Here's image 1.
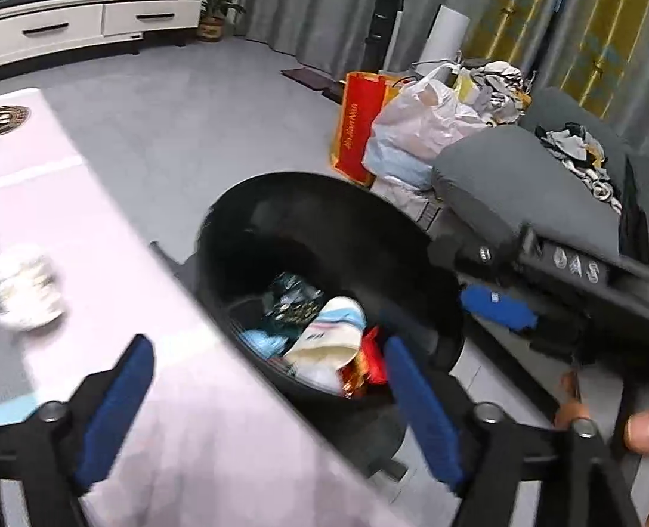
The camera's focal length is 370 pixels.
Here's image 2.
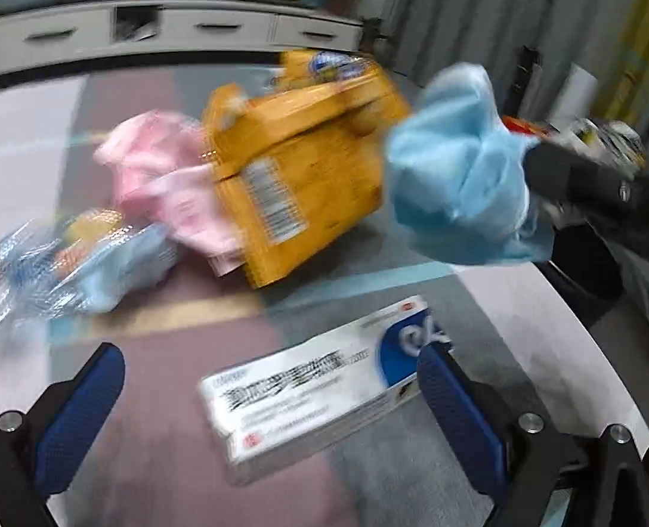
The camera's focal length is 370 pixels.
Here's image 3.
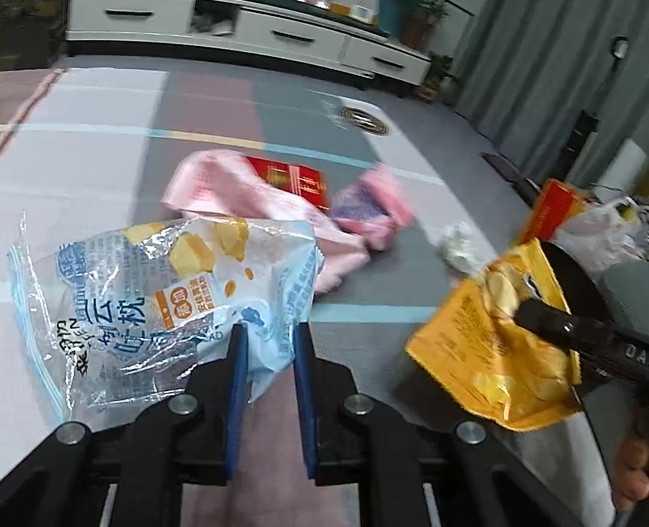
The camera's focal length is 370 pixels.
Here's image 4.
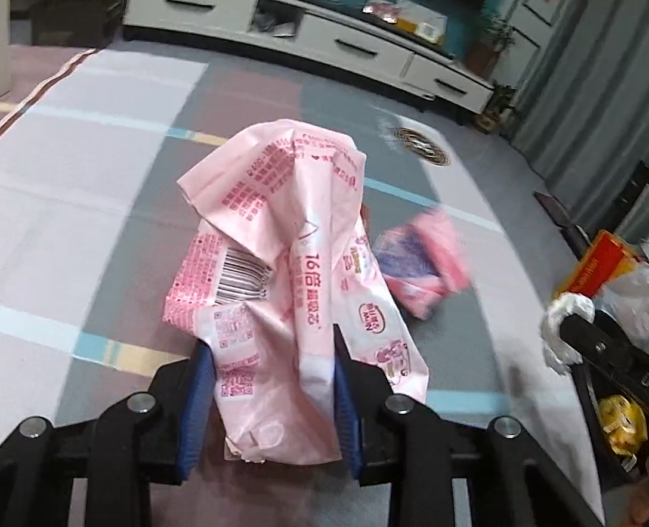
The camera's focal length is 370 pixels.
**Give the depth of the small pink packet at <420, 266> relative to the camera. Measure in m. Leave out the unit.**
0.221

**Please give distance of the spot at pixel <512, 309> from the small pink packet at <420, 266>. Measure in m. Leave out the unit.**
0.148

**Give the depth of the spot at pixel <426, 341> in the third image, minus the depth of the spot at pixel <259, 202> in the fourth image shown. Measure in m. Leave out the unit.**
0.069

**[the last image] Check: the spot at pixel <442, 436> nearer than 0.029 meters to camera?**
No.

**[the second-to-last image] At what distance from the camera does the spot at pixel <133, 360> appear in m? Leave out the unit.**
0.115

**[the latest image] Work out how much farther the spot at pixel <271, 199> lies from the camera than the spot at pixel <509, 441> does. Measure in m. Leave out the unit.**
0.051

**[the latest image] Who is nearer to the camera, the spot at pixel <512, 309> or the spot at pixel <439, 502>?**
spot at pixel <439, 502>

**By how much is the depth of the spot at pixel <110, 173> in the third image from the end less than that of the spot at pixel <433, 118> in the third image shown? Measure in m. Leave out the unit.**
1.918

